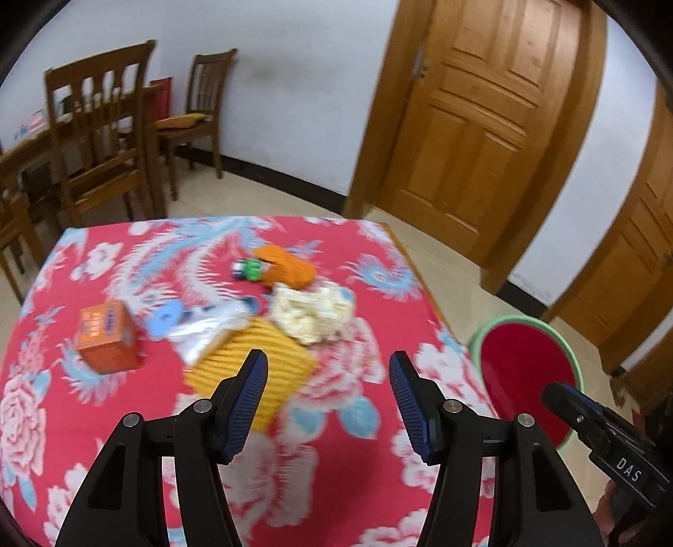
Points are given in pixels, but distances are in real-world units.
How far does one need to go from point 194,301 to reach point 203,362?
0.259 ft

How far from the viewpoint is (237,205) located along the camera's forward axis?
54.45 inches

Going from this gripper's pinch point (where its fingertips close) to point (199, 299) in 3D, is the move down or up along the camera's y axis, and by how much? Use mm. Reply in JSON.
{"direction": "up", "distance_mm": 23}

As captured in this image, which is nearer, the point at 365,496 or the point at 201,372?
the point at 365,496

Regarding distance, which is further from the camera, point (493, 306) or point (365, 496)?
point (493, 306)

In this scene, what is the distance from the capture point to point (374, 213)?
156.7 centimetres

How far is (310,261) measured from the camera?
31.5cm

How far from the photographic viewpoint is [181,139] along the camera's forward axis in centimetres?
111.1

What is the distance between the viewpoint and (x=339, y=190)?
1402 mm

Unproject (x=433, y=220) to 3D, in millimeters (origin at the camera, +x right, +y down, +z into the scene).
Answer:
(619, -410, 1453)

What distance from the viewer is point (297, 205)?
4.879ft

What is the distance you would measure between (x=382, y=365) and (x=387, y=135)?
4.303 ft

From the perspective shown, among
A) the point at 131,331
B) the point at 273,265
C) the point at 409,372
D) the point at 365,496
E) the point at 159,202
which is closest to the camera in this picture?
the point at 409,372

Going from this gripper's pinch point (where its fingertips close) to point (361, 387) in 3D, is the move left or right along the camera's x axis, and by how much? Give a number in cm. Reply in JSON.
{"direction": "right", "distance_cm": 2.7}

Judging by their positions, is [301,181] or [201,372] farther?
[301,181]

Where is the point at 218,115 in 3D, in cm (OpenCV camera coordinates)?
(-70.6, -108.8, 125.8)

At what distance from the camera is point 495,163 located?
106.1cm

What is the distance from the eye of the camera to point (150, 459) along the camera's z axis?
0.052 metres

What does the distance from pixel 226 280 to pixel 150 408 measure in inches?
6.17

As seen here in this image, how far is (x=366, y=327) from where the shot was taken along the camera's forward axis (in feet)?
0.858

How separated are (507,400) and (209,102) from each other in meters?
2.009

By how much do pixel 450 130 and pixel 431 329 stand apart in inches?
52.46

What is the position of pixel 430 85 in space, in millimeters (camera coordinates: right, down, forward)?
(531, -1089, 1004)

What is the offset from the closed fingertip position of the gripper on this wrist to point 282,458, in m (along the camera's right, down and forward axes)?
(-0.035, 0.091, 0.030)

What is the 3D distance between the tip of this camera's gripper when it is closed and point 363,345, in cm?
12.1

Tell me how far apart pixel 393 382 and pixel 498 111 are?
1.478 m

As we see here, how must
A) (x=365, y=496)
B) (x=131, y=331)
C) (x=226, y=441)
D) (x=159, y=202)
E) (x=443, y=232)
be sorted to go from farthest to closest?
(x=443, y=232) > (x=159, y=202) > (x=131, y=331) > (x=365, y=496) > (x=226, y=441)
